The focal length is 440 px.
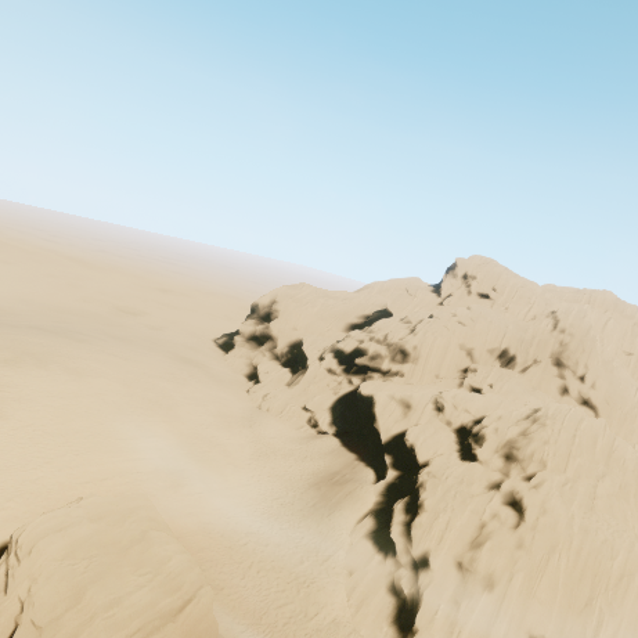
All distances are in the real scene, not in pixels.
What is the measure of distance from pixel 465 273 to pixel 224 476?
45.6 meters

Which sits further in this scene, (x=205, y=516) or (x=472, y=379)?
(x=472, y=379)

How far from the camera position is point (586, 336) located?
167 feet

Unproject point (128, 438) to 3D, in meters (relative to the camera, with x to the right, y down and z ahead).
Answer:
(-14.37, 9.10, 33.20)

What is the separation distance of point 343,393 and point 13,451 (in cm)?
3599

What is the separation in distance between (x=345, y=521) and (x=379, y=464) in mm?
9211

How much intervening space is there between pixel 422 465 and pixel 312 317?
3983 cm

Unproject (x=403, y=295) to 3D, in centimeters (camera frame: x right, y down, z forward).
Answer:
(1274, -327, 6651)

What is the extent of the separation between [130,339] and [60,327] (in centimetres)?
949

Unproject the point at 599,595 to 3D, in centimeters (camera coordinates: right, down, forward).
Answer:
(1524, 1507, 2340)

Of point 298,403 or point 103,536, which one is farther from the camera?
point 298,403

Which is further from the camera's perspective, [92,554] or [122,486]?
[122,486]

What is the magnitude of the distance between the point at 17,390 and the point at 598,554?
39.3m

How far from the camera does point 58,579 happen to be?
1719 cm

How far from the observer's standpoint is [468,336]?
51.3 metres

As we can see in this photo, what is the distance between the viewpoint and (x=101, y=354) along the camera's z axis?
47526mm

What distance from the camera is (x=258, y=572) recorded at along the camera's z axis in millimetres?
27115

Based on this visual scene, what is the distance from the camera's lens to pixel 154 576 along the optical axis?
763 inches

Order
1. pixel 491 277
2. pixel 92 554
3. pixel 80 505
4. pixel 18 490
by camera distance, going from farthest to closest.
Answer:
pixel 491 277
pixel 18 490
pixel 80 505
pixel 92 554

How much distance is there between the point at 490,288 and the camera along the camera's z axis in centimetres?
6216

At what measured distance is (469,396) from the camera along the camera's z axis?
41876mm

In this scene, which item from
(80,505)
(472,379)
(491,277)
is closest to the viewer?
(80,505)

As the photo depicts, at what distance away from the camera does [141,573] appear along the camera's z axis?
19.3 m
